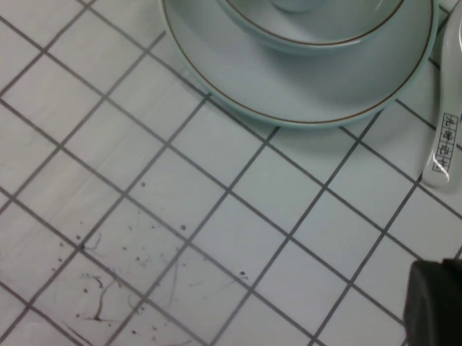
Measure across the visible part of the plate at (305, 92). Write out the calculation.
Actual size ≈ 15.2 cm
Edge pixels: (183, 61), (426, 61)
Size in the image = 426 - 183 = 243 px
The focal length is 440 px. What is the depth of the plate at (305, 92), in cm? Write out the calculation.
Depth = focal length * actual size / size in the image = 440 * 15.2 / 243 = 27.5 cm
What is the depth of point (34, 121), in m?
0.27
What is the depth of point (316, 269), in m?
0.28
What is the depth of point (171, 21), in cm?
27.0
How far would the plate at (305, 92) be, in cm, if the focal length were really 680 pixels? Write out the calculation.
Depth = focal length * actual size / size in the image = 680 * 15.2 / 243 = 42.5 cm
